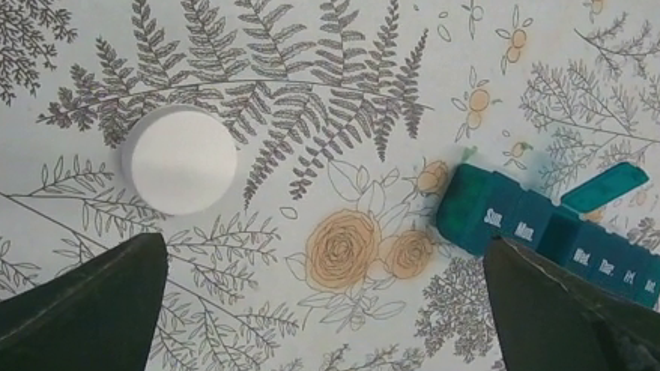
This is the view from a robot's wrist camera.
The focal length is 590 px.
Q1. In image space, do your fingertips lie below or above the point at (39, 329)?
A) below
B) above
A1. B

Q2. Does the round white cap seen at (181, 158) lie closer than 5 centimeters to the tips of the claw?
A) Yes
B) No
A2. B

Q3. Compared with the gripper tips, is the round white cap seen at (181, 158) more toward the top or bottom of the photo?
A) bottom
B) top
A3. B

